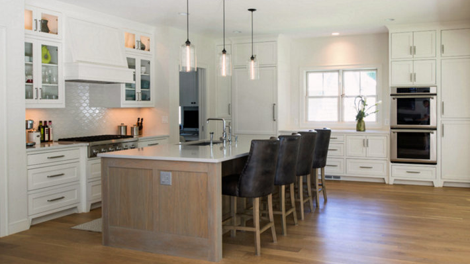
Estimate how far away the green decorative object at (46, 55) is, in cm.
512.9
